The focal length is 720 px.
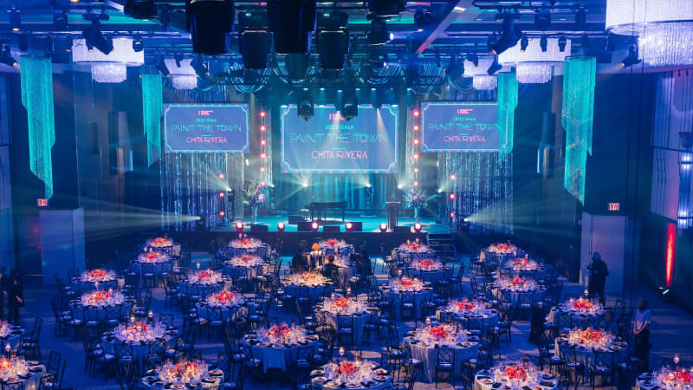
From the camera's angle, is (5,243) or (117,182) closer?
(5,243)

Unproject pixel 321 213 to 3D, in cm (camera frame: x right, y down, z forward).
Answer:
(-84, 63, 2459)

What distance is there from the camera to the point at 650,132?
1688 centimetres

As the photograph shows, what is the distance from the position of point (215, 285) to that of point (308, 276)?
1859 mm

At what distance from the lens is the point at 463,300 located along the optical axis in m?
12.5

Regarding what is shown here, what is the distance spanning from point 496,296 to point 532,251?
5755 millimetres

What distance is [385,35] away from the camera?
1027 centimetres

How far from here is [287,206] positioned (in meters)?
25.6

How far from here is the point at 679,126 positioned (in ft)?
49.4

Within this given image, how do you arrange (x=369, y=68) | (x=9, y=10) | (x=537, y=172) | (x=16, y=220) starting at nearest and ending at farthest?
1. (x=9, y=10)
2. (x=369, y=68)
3. (x=16, y=220)
4. (x=537, y=172)

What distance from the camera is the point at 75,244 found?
17.7 metres

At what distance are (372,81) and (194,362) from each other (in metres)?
11.4

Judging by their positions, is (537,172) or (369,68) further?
(537,172)

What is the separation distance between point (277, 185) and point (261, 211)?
1091 millimetres

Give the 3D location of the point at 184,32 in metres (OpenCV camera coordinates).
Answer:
(-2.77, -2.77, 12.33)

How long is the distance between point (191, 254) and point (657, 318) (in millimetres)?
12063

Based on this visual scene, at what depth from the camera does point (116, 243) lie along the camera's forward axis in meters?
20.8

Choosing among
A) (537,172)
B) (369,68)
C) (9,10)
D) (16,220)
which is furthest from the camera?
(537,172)

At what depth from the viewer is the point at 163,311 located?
15.0m

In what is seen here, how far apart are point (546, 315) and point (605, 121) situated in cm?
522

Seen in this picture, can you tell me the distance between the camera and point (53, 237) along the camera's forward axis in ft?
57.5

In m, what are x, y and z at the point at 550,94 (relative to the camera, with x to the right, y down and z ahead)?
(5.64, -2.77, 19.97)

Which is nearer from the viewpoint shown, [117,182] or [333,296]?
[333,296]
